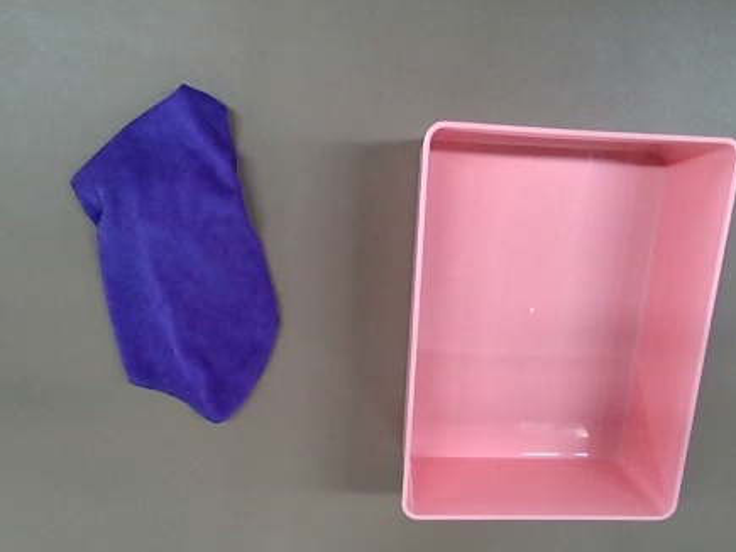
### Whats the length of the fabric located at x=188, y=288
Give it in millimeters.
275

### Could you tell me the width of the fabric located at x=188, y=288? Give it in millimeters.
142

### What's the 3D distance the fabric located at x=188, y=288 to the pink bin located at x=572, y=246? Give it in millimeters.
346

